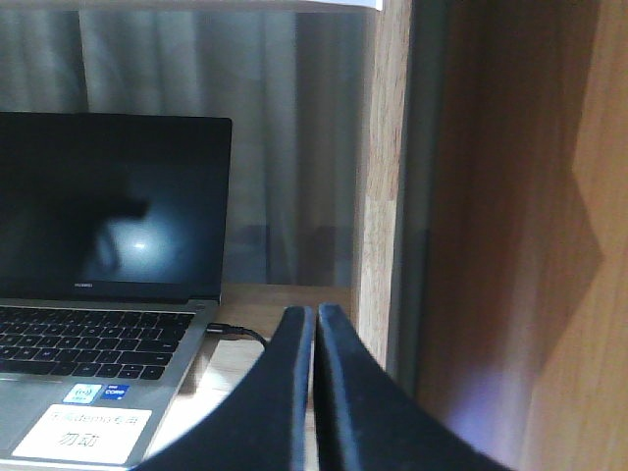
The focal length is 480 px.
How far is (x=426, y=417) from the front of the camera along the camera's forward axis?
2.87 inches

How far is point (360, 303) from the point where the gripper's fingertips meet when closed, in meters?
0.180

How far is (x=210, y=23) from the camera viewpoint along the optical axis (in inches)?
24.87

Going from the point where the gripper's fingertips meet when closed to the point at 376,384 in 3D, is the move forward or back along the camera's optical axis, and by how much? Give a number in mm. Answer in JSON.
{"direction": "back", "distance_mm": 38}

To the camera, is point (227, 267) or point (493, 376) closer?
point (493, 376)

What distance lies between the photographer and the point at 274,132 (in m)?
0.660

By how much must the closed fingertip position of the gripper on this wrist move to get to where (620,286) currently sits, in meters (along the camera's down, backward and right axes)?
(0.012, -0.191, 0.196)

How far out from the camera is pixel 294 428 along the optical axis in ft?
0.223

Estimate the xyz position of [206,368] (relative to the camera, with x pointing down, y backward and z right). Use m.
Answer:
(0.134, -0.441, -0.095)

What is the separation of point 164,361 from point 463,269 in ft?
1.199

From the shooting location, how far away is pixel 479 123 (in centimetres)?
55.3

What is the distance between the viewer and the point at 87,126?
0.573m

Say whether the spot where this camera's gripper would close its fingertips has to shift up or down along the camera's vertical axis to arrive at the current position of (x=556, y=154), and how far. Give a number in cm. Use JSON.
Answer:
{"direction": "up", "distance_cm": 8.3}

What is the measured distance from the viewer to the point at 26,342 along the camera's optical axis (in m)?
0.455

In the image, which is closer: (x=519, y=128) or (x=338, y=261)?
(x=519, y=128)

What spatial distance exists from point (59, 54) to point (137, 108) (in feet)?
0.416

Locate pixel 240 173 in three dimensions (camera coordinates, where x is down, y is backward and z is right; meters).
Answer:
(-0.065, -0.669, -0.098)

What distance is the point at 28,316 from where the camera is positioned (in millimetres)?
500

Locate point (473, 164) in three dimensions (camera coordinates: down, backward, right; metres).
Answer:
(-0.065, -0.568, 0.188)

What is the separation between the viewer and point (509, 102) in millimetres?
470

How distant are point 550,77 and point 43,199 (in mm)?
534

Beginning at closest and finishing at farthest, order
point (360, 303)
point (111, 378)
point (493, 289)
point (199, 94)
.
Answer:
point (360, 303) < point (111, 378) < point (493, 289) < point (199, 94)

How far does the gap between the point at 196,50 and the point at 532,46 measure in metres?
0.408

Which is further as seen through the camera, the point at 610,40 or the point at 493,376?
the point at 493,376

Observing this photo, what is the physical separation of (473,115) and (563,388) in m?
0.320

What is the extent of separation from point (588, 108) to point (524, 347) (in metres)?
0.217

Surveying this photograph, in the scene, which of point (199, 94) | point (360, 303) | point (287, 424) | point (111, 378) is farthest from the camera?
point (199, 94)
